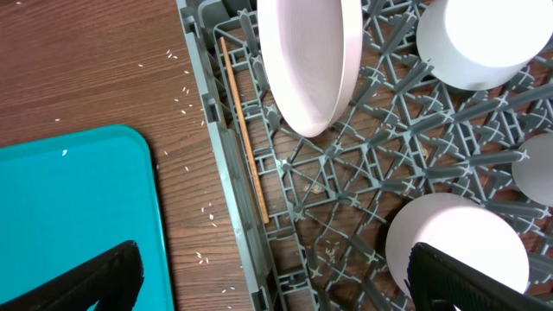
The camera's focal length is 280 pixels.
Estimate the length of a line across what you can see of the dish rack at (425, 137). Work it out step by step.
Real span ≈ 27.8 cm
Edges: (215, 155), (523, 155)
Span in pixels = 523 − 215 = 308 px
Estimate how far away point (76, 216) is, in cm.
37.2
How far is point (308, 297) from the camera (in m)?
0.334
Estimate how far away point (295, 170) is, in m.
0.339
